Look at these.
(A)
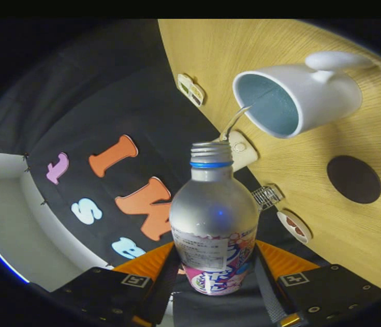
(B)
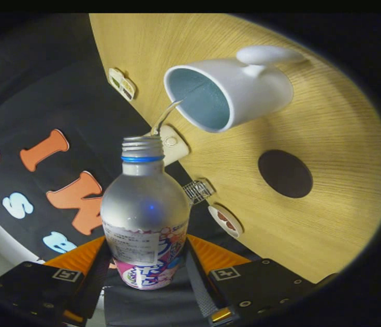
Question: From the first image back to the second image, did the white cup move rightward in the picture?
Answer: no

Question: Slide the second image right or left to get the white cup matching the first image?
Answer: right

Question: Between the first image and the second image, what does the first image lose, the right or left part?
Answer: right

